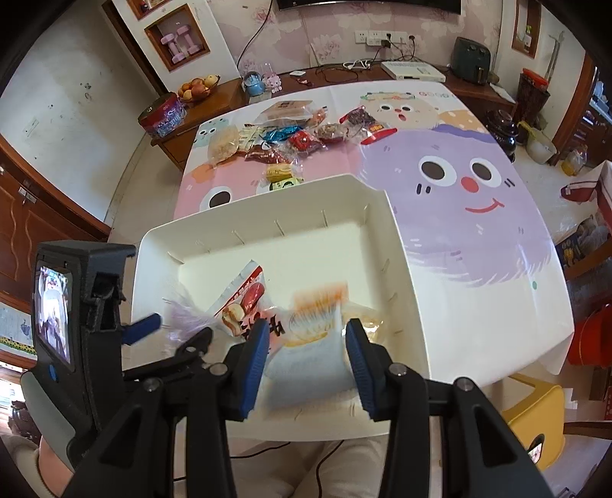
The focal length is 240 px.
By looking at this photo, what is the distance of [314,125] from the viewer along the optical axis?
0.38 metres

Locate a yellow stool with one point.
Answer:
(536, 414)

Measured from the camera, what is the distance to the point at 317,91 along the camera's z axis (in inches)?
17.63

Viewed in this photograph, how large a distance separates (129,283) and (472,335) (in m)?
1.68

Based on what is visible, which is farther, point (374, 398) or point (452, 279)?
point (452, 279)

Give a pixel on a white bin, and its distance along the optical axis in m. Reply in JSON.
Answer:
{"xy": [386, 230], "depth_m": 0.224}

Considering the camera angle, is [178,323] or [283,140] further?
[283,140]

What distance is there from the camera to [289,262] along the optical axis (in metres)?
0.30

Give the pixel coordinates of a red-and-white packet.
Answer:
(245, 295)

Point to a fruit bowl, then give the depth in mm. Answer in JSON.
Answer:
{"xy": [199, 88], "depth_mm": 864}

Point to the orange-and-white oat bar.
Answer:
(314, 330)

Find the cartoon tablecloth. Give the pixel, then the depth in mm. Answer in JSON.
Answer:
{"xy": [459, 184], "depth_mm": 292}

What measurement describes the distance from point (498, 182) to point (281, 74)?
55.85 inches

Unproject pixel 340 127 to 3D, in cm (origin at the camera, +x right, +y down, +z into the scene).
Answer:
(5.6, -22.9, 34.4)

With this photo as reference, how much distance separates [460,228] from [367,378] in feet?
0.93

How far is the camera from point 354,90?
42.7 cm

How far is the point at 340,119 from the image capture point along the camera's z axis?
363 millimetres

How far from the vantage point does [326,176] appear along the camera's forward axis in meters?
0.34

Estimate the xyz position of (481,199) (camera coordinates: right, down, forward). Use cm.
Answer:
(26.8, -10.0, 27.6)

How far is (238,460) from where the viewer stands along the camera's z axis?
0.62 metres

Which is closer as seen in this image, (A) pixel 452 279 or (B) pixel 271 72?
(A) pixel 452 279

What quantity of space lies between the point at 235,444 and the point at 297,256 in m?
0.83

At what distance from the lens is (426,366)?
0.497ft
